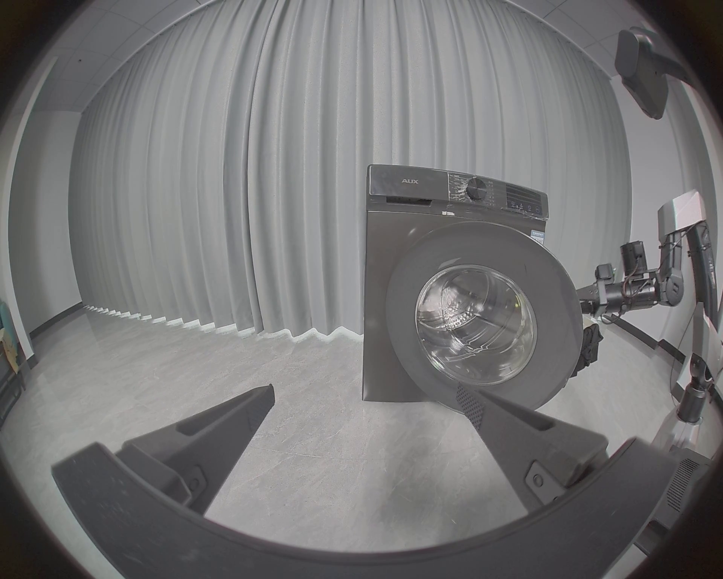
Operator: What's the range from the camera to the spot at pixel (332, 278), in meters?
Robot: The camera is 1.119 meters from the spot at pixel (332, 278).
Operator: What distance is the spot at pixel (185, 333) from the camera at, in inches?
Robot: Depth: 43.0 inches.
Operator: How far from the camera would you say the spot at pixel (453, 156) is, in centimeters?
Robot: Its depth is about 87.9 centimeters.
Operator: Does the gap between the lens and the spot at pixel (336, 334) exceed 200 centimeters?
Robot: Nope
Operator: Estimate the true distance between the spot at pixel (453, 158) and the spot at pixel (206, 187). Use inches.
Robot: 56.1 inches or so.
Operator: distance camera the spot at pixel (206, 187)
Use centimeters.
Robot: I'd estimate 89.1 centimeters.
